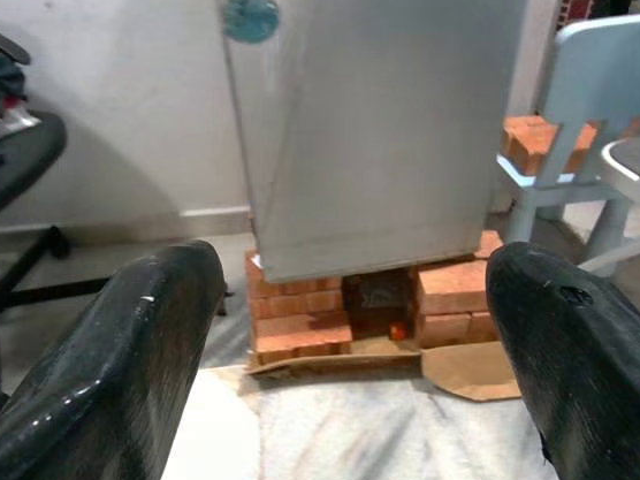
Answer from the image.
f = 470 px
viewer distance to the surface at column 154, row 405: 6.8 cm
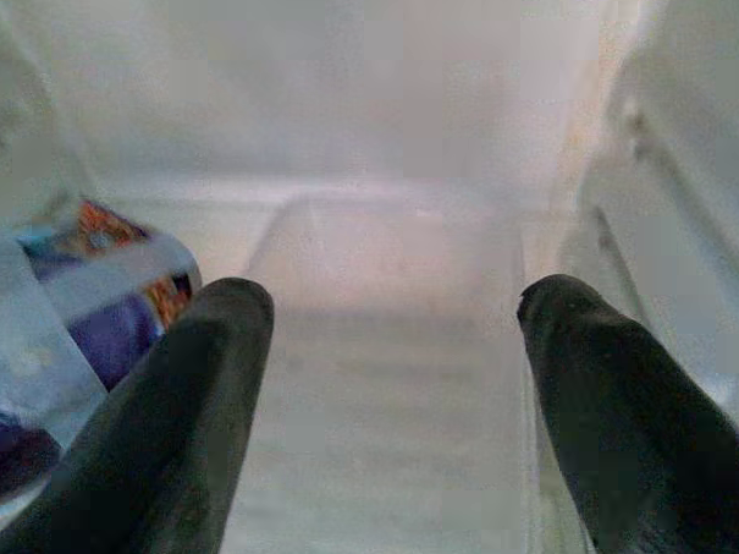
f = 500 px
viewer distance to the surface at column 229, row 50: 25.3 cm
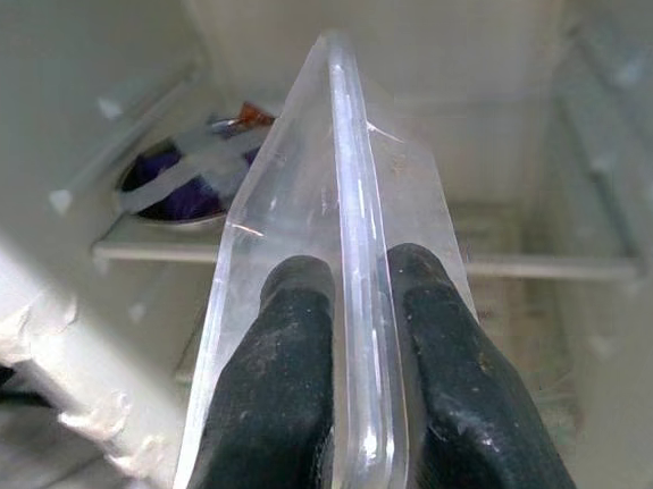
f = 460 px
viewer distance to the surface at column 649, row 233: 25.4 cm
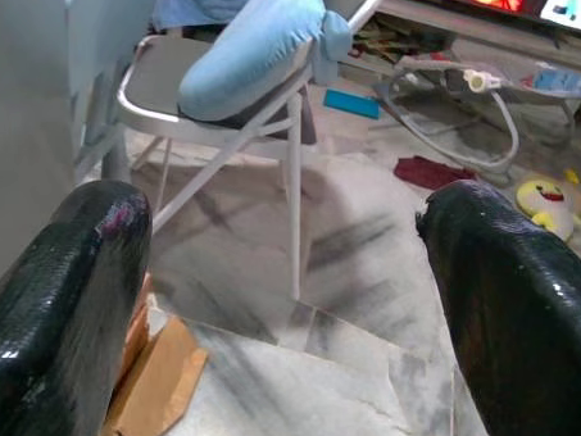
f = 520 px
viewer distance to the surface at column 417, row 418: 100.5 cm
